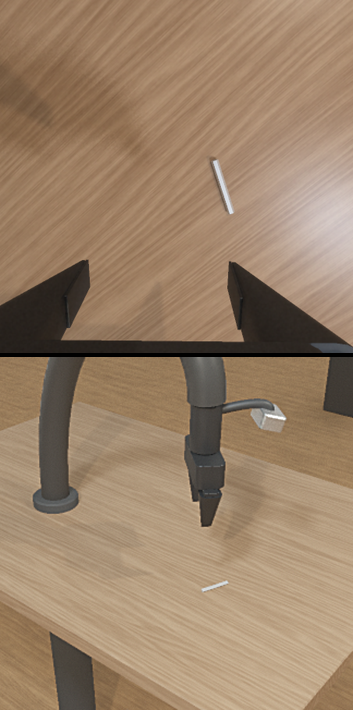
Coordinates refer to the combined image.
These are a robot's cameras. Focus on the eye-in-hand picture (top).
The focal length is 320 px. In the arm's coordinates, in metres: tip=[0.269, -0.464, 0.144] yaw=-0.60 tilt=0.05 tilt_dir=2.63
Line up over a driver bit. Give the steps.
Driver bit: at (223, 186)
Spot straight below the gripper: (173, 204)
Error right in the picture ~ 0.041 m
Error up in the picture ~ 0.018 m
Picture right, in the arm's axes = (cos(yaw), sin(yaw)) = (cos(-0.60), sin(-0.60)) = (0.825, -0.565)
Picture up, in the arm's axes = (-sin(yaw), cos(yaw)) = (0.565, 0.825)
Move = error right * picture right + error up * picture up = 0.041 * (0.825, -0.565) + 0.018 * (0.565, 0.825) = (0.044, -0.008) m
Target = tip + move = (0.269, -0.464) + (0.044, -0.008) = (0.313, -0.472) m
Length of the move = sqrt(0.044**2 + (-0.008)**2) = 0.045 m
Lined up to begin with (within 0.02 m)? 0.045 >= 0.02, so no
